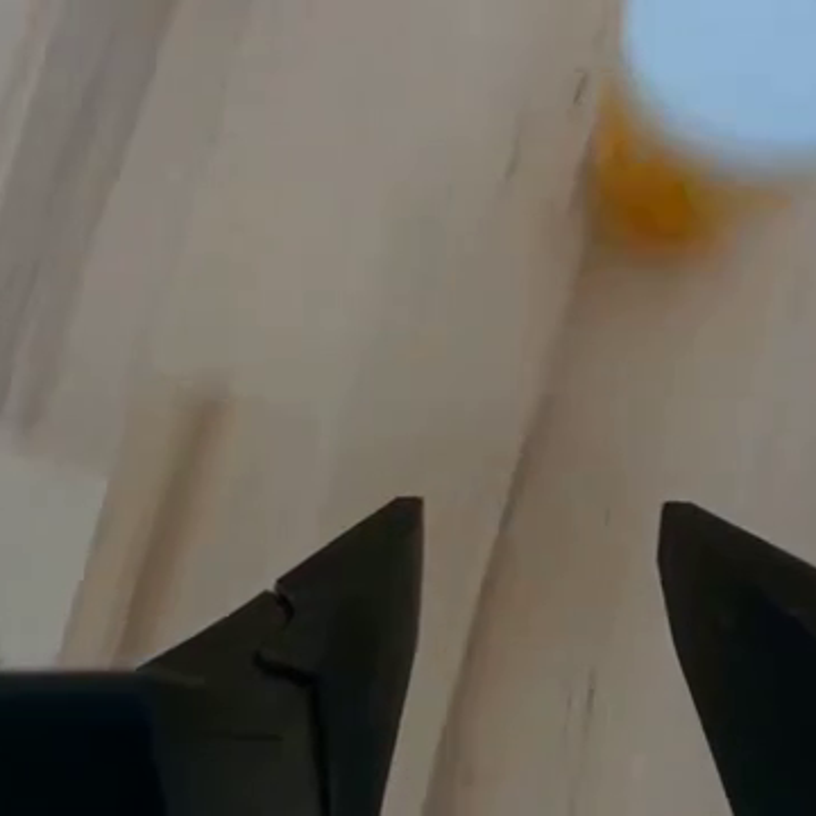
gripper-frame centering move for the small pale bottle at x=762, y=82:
3.1 cm to the right, 6.5 cm up
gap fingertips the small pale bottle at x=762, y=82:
7.5 cm
